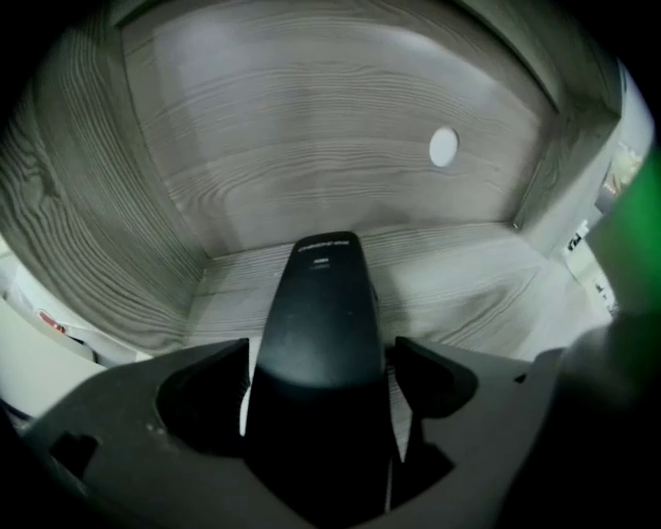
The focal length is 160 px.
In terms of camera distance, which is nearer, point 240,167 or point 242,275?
point 240,167

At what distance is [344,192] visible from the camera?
0.158m

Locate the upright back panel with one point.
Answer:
(310, 124)

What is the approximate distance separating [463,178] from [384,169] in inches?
5.19

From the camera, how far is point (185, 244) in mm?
129

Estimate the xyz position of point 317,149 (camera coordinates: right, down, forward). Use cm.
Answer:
(-1.1, -10.4, 12.1)

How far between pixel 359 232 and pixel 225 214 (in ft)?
0.523

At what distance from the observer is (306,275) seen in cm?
9.9

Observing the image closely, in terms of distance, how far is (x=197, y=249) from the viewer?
0.147 m

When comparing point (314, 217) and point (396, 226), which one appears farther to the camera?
point (396, 226)

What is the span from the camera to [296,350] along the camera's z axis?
0.071 meters

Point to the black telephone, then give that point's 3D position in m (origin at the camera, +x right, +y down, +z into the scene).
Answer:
(321, 310), at (-0.004, 0.026, 0.085)

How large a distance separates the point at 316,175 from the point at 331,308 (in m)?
0.124

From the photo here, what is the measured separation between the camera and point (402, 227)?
0.206 meters

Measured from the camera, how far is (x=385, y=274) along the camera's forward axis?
0.509 feet

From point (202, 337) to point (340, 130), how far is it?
222mm

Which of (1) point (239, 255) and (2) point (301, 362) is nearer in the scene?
(2) point (301, 362)

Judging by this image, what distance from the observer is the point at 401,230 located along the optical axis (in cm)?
20.6

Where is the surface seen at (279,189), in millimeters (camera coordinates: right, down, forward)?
(-49, -74, 140)

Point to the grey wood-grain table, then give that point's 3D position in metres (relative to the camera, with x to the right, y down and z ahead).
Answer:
(465,285), at (0.150, 0.024, 0.140)
